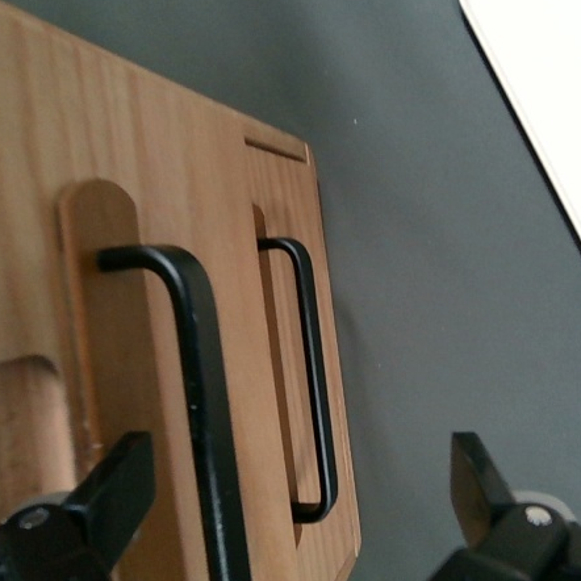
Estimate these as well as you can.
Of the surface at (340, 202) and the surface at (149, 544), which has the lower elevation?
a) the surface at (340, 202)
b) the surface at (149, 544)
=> a)
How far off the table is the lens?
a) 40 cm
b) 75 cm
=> a)
